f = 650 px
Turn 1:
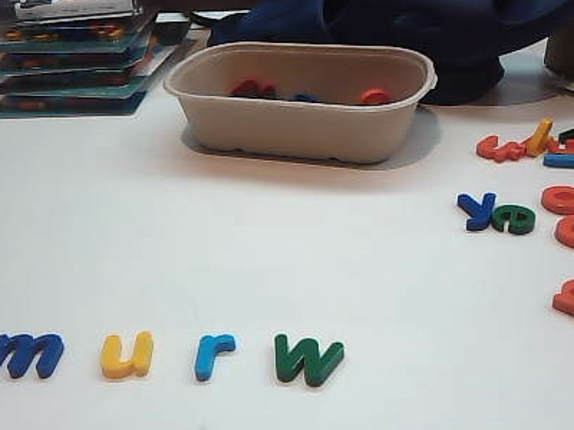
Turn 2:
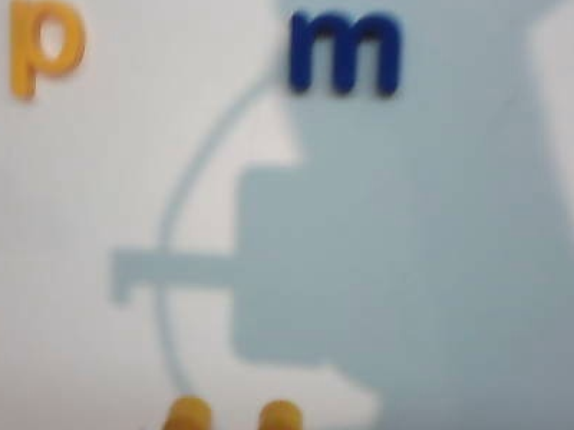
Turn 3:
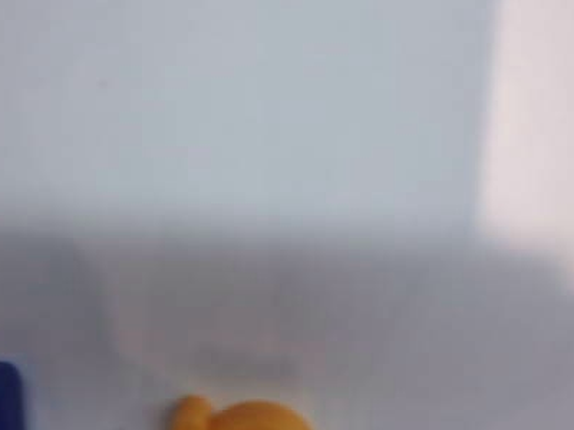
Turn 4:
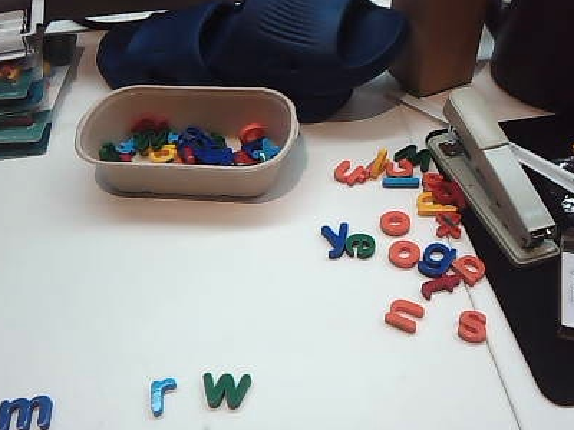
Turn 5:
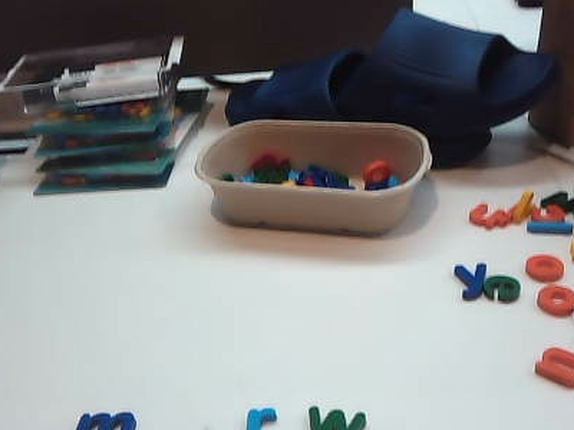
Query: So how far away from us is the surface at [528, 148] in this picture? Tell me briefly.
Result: Close to 60.2 cm.
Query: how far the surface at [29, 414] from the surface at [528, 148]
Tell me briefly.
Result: Just about 46.8 cm.
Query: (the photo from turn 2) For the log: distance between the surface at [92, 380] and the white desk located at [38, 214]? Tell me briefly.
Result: Around 6.1 cm, point to point.
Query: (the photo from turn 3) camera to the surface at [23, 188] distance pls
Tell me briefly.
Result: 8.8 cm.
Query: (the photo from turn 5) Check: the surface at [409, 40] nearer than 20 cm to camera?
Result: no
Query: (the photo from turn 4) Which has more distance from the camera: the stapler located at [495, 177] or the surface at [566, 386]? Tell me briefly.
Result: That would be the stapler located at [495, 177].
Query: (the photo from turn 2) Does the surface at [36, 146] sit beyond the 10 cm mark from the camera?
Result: yes
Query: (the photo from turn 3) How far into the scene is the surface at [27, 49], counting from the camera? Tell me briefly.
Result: Somewhere near 8.3 cm.
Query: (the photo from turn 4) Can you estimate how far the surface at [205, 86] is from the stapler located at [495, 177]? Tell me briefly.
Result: Looks like 28.3 cm.
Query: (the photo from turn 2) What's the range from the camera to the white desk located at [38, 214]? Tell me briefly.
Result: Somewhere near 22.3 cm.
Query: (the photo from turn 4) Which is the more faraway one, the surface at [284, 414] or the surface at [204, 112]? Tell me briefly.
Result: I think the surface at [204, 112].
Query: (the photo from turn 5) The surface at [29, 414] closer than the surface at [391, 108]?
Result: yes
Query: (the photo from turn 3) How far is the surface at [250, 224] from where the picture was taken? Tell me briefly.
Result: The surface at [250, 224] sits about 8.7 cm away.
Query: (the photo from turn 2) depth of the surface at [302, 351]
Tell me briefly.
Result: Looks like 21.6 cm.
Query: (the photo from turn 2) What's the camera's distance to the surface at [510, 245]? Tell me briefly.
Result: 20.1 cm, roughly.
